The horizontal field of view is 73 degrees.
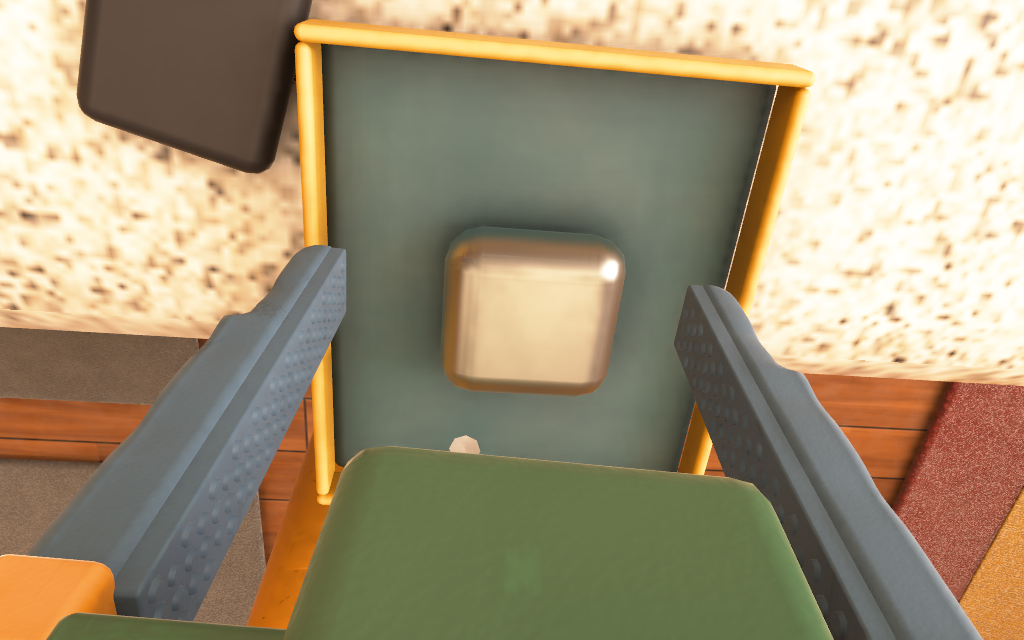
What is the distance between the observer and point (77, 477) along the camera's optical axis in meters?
1.372

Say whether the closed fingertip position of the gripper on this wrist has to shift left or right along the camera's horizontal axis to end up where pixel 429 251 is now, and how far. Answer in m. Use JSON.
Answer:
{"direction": "left", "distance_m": 0.024}

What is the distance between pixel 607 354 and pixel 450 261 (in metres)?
0.052

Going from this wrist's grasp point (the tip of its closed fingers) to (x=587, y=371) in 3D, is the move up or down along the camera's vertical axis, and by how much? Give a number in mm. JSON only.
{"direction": "down", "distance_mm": 20}

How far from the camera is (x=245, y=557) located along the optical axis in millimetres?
1491

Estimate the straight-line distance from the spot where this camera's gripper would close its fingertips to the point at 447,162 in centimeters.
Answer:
4.5

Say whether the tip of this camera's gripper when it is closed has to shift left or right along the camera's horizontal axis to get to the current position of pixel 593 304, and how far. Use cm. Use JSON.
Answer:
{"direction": "right", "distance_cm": 2.1}

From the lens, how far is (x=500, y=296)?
184 millimetres

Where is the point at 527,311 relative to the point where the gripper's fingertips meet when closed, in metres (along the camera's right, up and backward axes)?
(0.003, -0.003, -0.018)

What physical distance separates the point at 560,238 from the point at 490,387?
0.047 m

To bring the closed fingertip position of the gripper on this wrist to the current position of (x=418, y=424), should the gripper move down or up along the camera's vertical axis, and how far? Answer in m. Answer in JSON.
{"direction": "down", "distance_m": 0.040}

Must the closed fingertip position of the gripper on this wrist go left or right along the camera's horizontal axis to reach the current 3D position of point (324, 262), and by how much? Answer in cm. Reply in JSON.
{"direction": "left", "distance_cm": 4.2}

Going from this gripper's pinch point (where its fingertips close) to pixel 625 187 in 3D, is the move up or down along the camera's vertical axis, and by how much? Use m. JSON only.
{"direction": "up", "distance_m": 0.031}

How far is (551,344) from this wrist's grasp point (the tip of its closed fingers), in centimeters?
2.8

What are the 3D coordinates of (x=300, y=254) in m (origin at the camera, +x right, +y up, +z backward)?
(-0.047, 0.015, -0.156)

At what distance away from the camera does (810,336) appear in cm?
23.3

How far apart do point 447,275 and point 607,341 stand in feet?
0.159

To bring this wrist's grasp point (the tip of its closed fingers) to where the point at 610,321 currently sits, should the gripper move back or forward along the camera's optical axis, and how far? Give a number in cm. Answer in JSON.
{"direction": "forward", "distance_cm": 2.4}

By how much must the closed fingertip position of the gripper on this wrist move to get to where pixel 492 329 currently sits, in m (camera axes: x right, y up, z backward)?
(-0.006, -0.008, -0.020)

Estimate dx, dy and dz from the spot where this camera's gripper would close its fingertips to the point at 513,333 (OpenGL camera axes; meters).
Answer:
(0.000, -0.009, -0.021)
